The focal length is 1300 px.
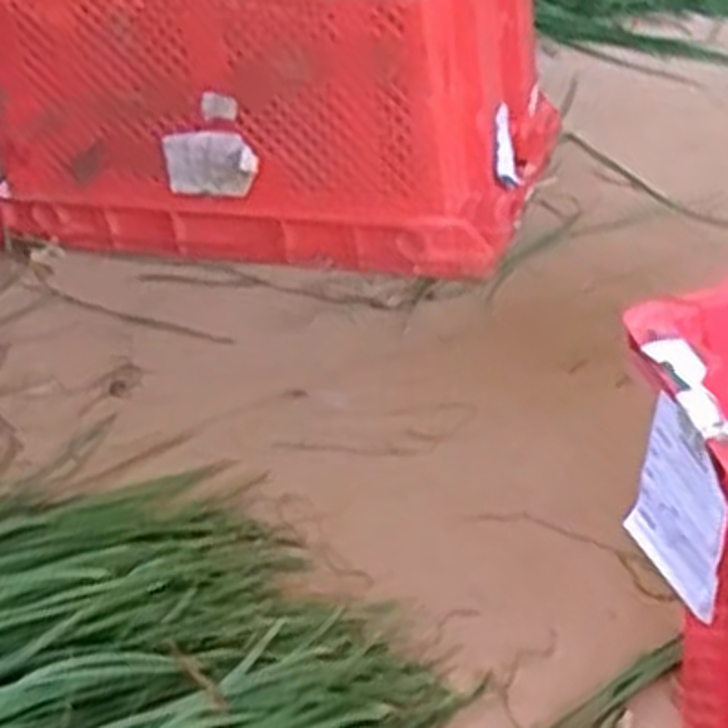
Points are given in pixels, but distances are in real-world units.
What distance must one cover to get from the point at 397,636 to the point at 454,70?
26.12 inches

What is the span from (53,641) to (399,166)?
2.281ft

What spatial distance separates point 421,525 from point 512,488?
0.334 feet

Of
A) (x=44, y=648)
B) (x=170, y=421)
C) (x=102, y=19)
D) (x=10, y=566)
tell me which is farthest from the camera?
(x=102, y=19)

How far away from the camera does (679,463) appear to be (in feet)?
2.438

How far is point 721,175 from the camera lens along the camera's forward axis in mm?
1674

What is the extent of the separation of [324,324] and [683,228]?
1.410 feet

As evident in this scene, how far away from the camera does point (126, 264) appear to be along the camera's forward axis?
1.596 m

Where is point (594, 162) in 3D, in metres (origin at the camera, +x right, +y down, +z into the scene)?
(0.299, -0.261, 1.688)

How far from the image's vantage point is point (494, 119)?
1481 millimetres

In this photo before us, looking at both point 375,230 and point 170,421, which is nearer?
point 170,421

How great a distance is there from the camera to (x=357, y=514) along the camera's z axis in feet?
3.751

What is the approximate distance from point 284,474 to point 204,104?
482 mm

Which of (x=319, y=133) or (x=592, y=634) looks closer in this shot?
(x=592, y=634)

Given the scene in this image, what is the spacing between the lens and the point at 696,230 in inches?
57.65

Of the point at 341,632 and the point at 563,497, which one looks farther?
the point at 563,497

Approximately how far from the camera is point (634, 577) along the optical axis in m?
1.061

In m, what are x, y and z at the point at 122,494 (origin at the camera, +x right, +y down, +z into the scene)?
(-0.219, 0.119, 1.187)

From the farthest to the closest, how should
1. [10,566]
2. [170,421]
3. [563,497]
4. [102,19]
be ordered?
[102,19] → [170,421] → [563,497] → [10,566]

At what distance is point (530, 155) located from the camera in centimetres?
164.3

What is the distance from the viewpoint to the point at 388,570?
3.575 ft

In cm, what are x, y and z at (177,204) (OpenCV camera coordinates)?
(-21.9, -18.7, 155.7)

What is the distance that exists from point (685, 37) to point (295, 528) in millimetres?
1242
